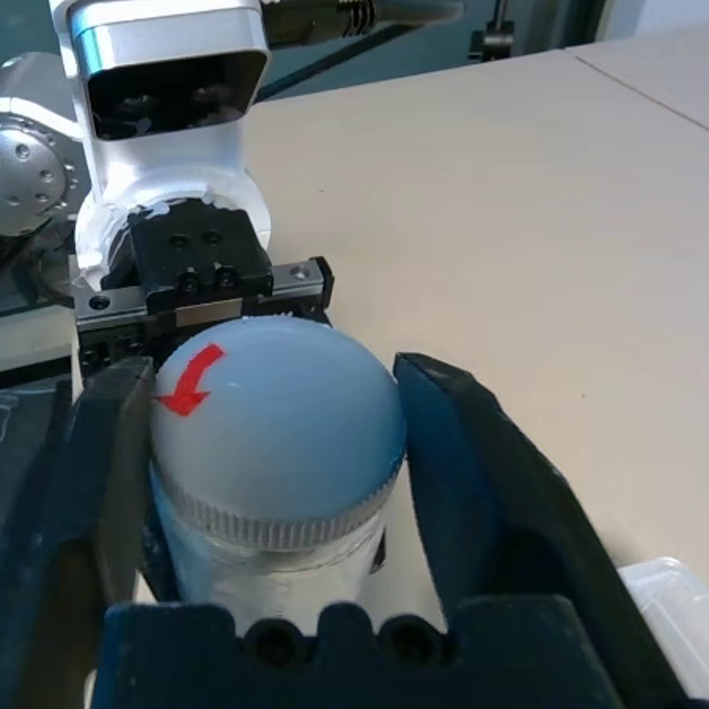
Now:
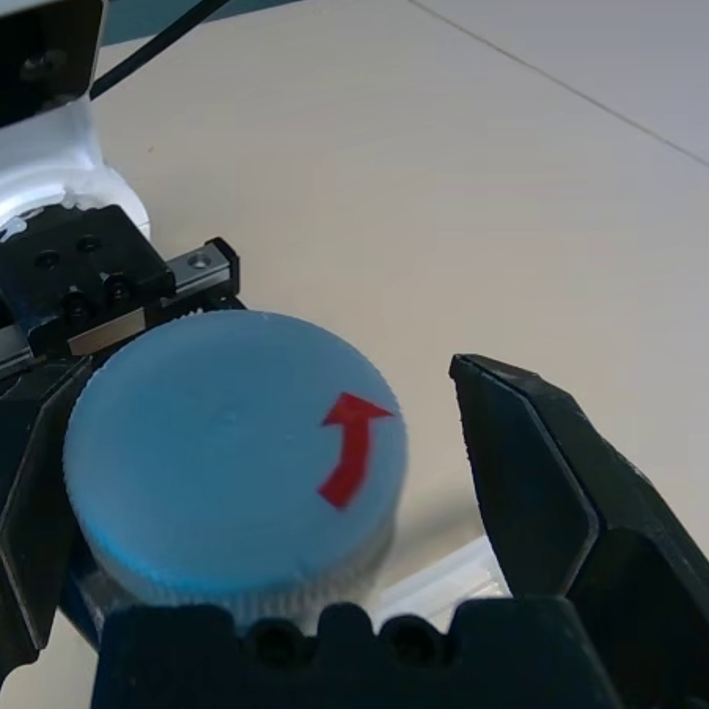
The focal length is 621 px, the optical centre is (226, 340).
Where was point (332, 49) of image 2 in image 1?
[500, 109]
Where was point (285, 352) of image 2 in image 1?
moved
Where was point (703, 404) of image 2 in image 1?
out of view
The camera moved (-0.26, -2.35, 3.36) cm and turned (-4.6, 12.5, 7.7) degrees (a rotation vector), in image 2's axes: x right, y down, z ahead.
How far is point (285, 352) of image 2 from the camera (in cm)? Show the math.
Same point in image 1: it moved, so can't triangulate
Estimated depth ≈ 10.6 cm
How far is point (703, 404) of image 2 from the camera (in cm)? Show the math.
Same point in image 1: out of view, so can't triangulate
Estimated depth ≈ 32.6 cm
